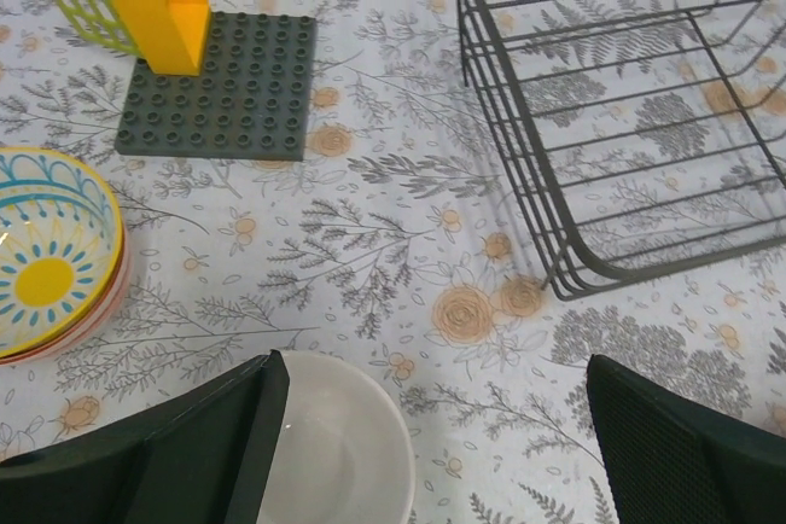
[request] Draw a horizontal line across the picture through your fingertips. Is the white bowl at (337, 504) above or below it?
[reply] Below.
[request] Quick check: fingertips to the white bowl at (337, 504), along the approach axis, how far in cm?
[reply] 1.6 centimeters.
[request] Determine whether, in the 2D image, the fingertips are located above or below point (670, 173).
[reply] Below.
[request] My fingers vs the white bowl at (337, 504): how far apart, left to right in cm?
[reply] 5.6 centimeters to the left.
